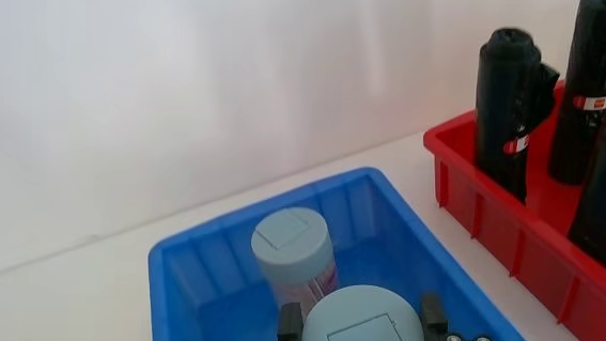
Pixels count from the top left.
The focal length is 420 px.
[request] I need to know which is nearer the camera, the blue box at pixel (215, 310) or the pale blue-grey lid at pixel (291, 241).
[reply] Of the blue box at pixel (215, 310) and the pale blue-grey lid at pixel (291, 241), nearest the camera position is the pale blue-grey lid.
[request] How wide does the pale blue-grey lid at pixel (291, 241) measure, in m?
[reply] The estimated width of the pale blue-grey lid at pixel (291, 241) is 0.045 m.
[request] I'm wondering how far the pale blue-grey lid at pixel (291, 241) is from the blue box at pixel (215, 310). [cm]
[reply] The Euclidean distance from the blue box at pixel (215, 310) to the pale blue-grey lid at pixel (291, 241) measures 10.8 cm.
